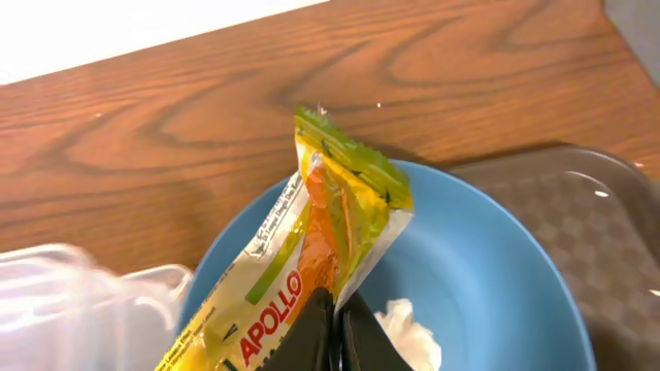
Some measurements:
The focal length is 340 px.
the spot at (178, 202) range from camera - 26.0 centimeters
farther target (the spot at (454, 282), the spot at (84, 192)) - The spot at (84, 192)
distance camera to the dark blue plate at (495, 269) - 20.0 centimeters
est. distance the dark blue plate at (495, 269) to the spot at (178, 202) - 22.9 centimeters
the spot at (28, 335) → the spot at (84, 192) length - 10.7 centimeters
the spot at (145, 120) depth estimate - 29.4 centimeters
